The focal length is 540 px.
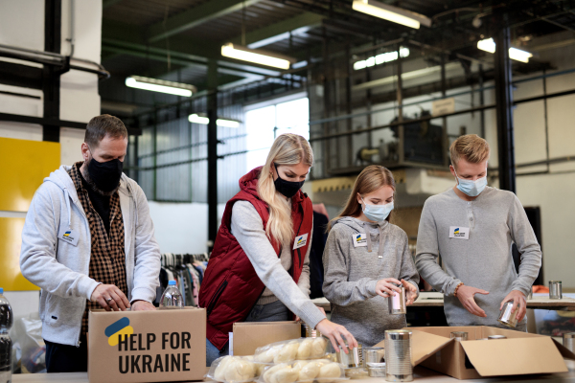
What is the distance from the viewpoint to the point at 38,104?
4.55m

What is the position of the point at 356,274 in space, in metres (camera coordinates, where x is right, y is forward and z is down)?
(0.27, 2.09, 0.32)

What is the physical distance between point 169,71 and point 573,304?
449 inches

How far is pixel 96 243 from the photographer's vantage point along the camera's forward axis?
6.70 ft

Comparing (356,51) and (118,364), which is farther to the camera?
(356,51)

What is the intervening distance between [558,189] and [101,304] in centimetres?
1101

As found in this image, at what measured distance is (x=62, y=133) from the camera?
183 inches

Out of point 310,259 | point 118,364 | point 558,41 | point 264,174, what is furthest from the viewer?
point 558,41

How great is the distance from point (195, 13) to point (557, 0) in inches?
262

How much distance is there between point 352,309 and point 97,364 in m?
0.98

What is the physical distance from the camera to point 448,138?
12.0 m

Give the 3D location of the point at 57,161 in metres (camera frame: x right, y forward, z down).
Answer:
(-1.97, 4.60, -0.26)

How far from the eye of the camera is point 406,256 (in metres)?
2.19

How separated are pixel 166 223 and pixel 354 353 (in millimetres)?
12473

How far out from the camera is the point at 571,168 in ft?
35.2

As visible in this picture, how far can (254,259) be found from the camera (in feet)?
5.70

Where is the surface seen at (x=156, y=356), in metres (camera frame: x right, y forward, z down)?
(-0.38, 1.56, 0.48)

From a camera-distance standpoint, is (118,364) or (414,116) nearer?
(118,364)

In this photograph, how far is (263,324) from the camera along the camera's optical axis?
1705mm

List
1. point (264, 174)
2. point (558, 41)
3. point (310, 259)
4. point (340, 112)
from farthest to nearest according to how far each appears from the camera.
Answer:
point (340, 112)
point (558, 41)
point (310, 259)
point (264, 174)

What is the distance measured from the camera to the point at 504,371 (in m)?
1.47

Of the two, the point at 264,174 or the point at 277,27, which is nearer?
the point at 264,174

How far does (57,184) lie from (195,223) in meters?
12.5
